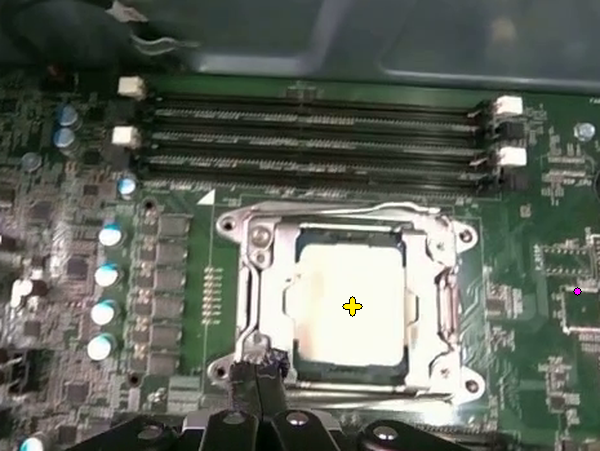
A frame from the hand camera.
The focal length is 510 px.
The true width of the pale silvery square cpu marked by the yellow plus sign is 4.4 centimetres.
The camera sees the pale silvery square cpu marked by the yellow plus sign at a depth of 19.1 centimetres.
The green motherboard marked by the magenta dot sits 20.0 centimetres from the camera.
